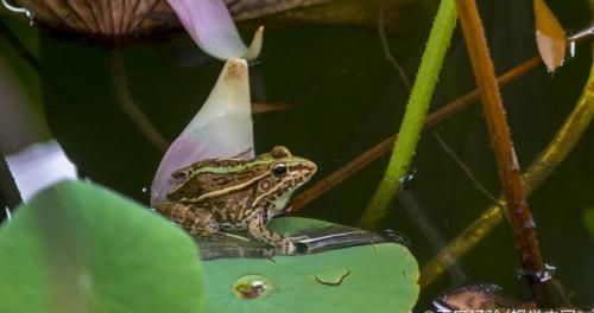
With the gripper opened to 2cm, will the green frog located at column 238, row 195 fit between the fingers? Return a boolean. -> false
Whats the length of the green frog located at column 238, row 195
Round it. -> 7cm
